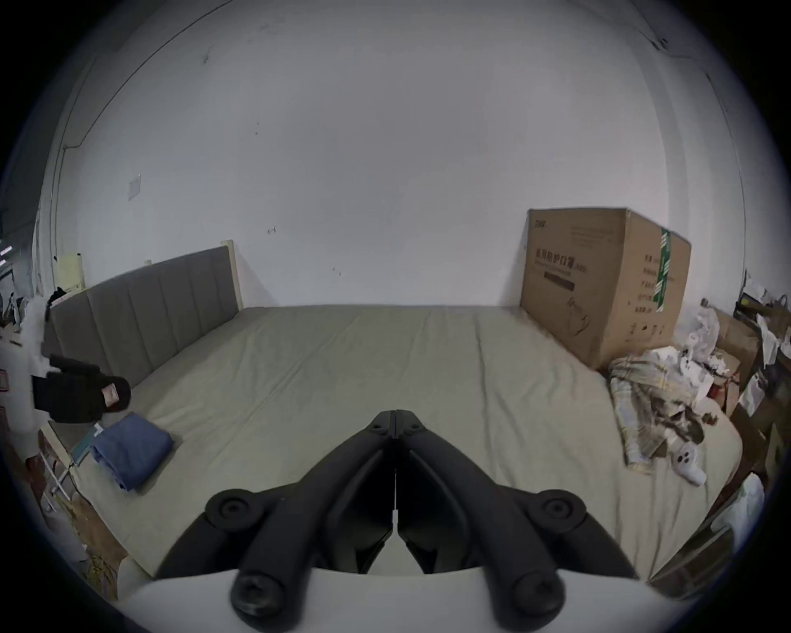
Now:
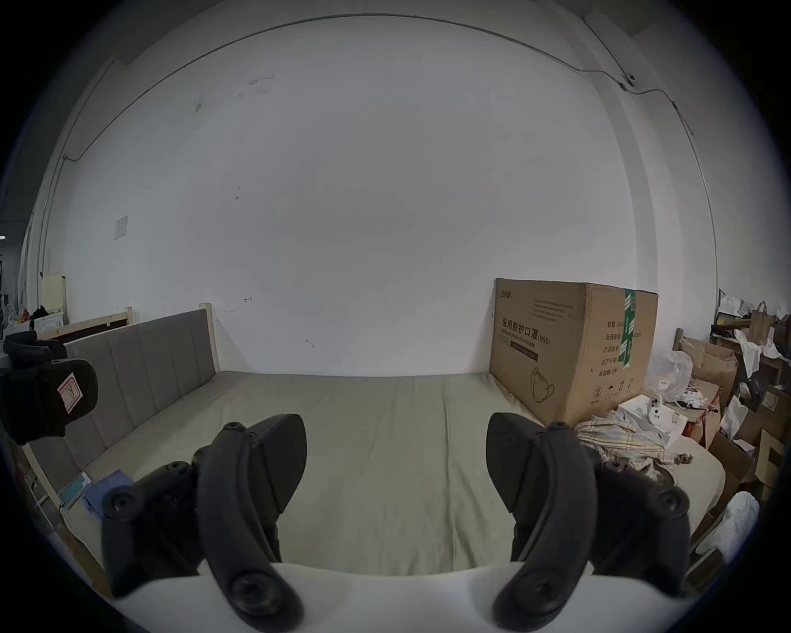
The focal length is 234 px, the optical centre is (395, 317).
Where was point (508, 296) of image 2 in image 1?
[542, 226]
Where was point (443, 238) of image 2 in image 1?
[474, 164]
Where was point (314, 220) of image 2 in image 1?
[339, 147]
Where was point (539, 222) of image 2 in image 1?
[573, 158]
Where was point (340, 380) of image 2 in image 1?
[367, 308]
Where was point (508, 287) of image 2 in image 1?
[543, 216]
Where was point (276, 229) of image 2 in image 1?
[299, 159]
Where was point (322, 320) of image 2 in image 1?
[350, 246]
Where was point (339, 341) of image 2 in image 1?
[367, 267]
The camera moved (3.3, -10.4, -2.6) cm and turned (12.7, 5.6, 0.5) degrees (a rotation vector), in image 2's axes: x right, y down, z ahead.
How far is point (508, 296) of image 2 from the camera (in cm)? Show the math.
Same point in image 1: (542, 226)
Lens distortion: too large to triangulate
Depth ≈ 99.7 cm
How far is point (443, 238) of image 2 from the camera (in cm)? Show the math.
Same point in image 1: (474, 164)
Lens distortion: too large to triangulate
Depth ≈ 105.7 cm
